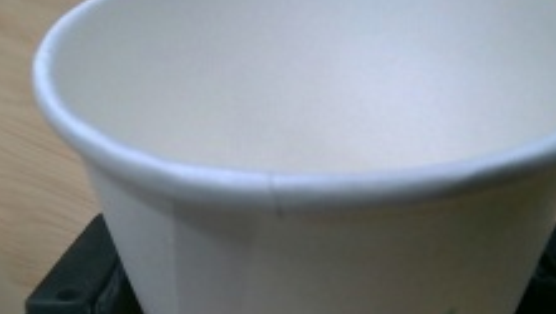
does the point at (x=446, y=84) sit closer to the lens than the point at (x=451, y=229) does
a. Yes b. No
b.
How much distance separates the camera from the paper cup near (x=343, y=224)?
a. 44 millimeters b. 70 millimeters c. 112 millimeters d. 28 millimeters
a.
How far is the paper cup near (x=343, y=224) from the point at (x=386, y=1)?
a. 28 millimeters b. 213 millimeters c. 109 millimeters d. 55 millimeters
d.
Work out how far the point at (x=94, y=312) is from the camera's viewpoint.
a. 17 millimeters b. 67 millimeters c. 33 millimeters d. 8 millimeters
b.
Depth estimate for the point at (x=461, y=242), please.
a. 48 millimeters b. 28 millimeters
a.
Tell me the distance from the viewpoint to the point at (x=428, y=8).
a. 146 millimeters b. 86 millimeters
b.
